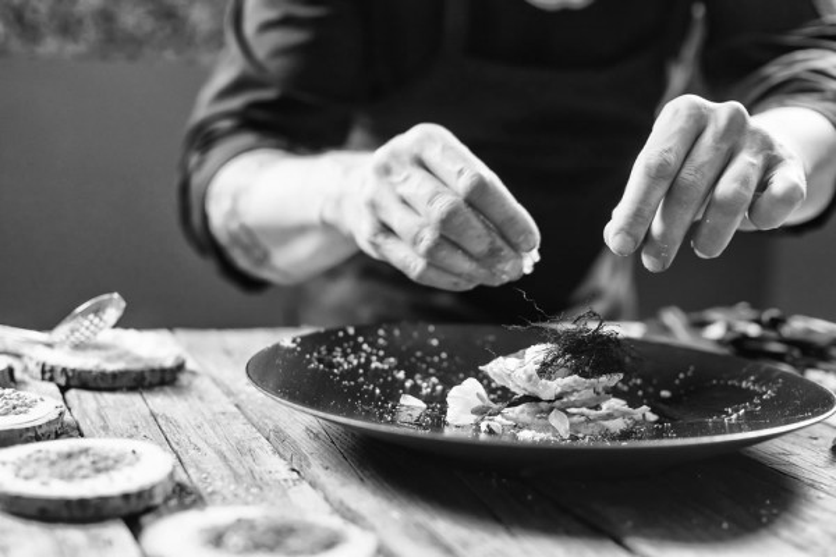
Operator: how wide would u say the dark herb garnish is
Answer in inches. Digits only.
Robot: 1.7
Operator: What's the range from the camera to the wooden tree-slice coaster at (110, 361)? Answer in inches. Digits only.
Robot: 33.5
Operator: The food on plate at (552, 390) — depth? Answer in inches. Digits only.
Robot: 29.4
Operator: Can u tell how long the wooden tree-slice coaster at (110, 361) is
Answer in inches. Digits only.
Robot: 3.4
